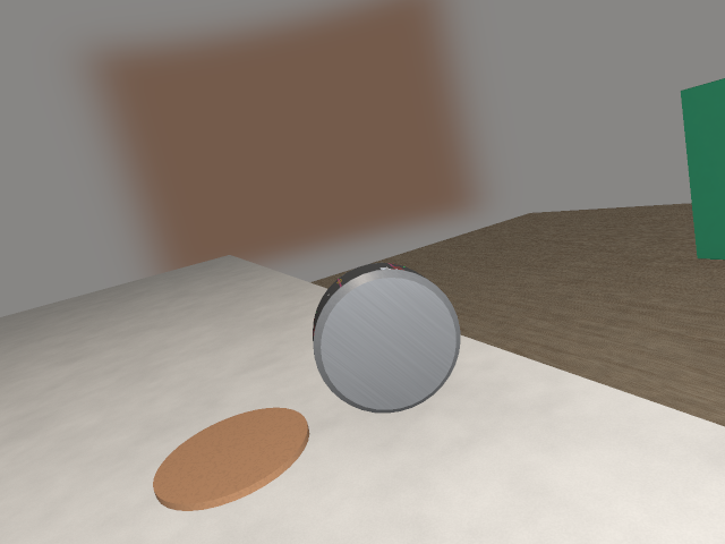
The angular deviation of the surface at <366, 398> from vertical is 0°.
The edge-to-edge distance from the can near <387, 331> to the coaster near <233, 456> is 2.6 centimeters.
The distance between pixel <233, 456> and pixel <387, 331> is 11.1 centimeters.
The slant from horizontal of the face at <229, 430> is 0°.
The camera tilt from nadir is 80°.
